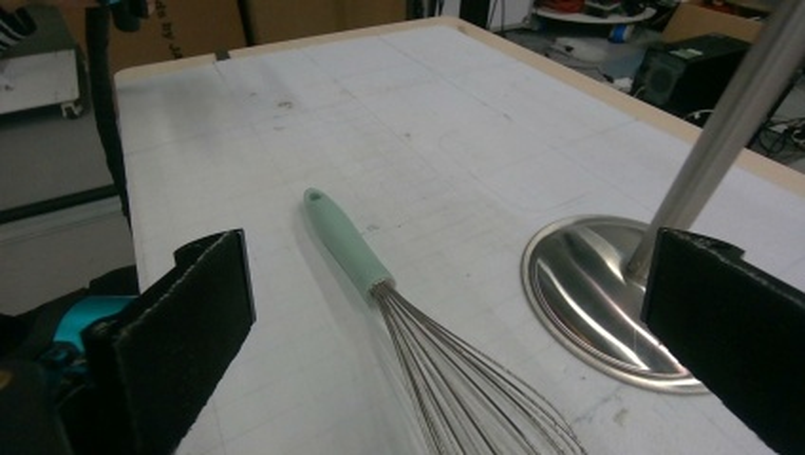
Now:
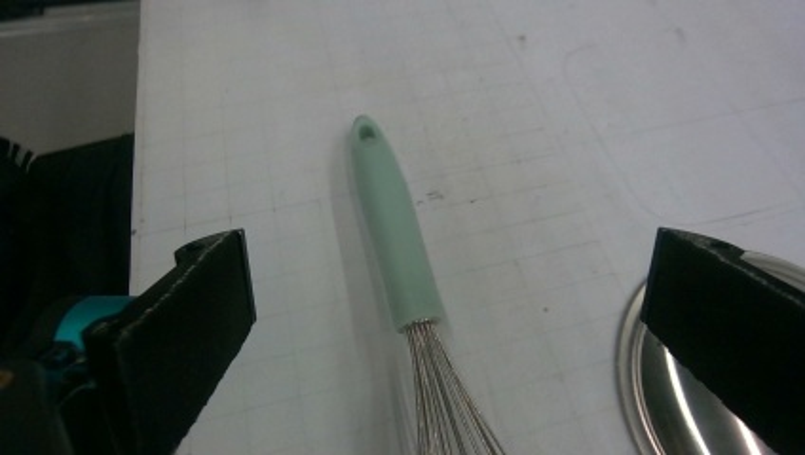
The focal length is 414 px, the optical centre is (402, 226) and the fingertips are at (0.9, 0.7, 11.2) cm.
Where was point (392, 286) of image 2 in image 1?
[354, 272]
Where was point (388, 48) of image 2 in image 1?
[317, 154]
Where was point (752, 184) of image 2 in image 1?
[576, 182]
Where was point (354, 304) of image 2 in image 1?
[329, 301]
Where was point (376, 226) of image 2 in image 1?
[335, 242]
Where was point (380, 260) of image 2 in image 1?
[342, 261]
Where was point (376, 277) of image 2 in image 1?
[343, 280]
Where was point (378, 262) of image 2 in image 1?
[341, 264]
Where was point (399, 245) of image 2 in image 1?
[354, 247]
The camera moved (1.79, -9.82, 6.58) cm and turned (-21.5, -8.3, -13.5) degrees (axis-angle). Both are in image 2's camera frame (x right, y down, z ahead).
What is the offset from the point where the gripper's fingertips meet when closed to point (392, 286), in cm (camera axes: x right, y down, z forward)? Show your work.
Same point in image 1: (354, 272)
Lens distortion: small
With the camera's turn undone = (354, 272) rotated by (21.5, 8.3, 13.5) degrees = (423, 109)
Parallax in y = 109 − 286 = -177 px
Pixels from centre = 109 − 226 = -117 px
Depth = (focal length × move down − pixels from centre × move ahead) / parallax = (414 × (-9.82) − (-117) × 6.58) / (-177) = (-4065.48 − (-769.86)) / (-177) = -3295.62 / (-177) = 18.6 cm
Right of the camera = (x − centre x) × depth / focal length = (392 − 402) × 18.6 / 414 = -0.4 cm
Down from the camera = (y − centre y) × depth / focal length = (286 − 226) × 18.6 / 414 = 2.7 cm
From the fingertips = (right, down, depth) − fingertips = (-0.4, 2.7, 18.6) − (0.9, 0.7, 11.2) = (-1.3, 2.0, 7.4) cm
Between the fingers? no
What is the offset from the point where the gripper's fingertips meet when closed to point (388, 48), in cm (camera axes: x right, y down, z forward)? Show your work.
Same point in image 1: (317, 154)
Lens distortion: small
With the camera's turn undone = (317, 154) rotated by (21.5, 8.3, 13.5) degrees = (412, -36)
Parallax in y = -36 − 48 = -84 px
Pixels from centre = -36 − 226 = -262 px
Depth = (focal length × move down − pixels from centre × move ahead) / parallax = (414 × (-9.82) − (-262) × 6.58) / (-84) = (-4065.48 − (-1723.96)) / (-84) = -2341.52 / (-84) = 27.9 cm
Right of the camera ≈ -0.9 cm
Down from the camera ≈ -12.2 cm
From the fingertips = (right, down, depth) − fingertips = (-0.9, -12.2, 27.9) − (0.9, 0.7, 11.2) = (-1.8, -12.9, 16.7) cm
Between the fingers? no
